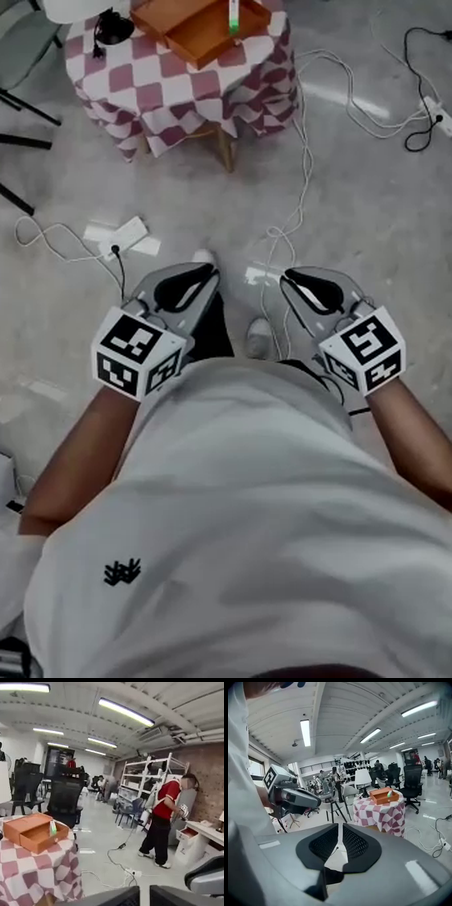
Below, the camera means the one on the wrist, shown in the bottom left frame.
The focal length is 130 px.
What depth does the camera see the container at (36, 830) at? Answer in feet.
Close to 2.1 ft.
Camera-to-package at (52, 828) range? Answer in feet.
2.0 ft, roughly.
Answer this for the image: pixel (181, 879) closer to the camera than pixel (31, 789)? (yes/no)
Yes
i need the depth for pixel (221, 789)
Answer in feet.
Somewhere near 6.2 ft.
